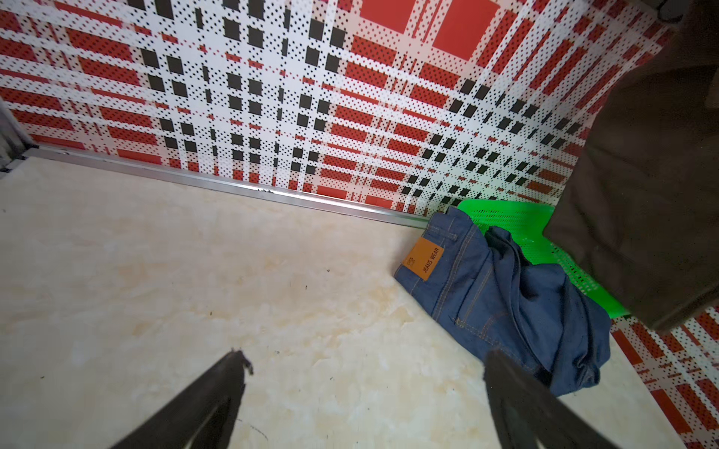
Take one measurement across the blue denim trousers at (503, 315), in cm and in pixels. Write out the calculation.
Physical span ≈ 16.9 cm
Opposite edges: (477, 356), (537, 265)
Apparent span = √((537 − 477)² + (356 − 265)²) = 109 px
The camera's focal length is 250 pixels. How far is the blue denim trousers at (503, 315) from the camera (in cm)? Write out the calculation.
Depth = focal length × physical span ÷ apparent span = 250 × 16.9 ÷ 109 = 38.8 cm
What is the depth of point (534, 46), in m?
0.391
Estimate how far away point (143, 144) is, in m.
0.456
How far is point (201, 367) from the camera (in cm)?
29.5
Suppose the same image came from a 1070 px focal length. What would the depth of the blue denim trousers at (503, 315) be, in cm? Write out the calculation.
Depth = focal length × physical span ÷ apparent span = 1070 × 16.9 ÷ 109 = 165.9 cm
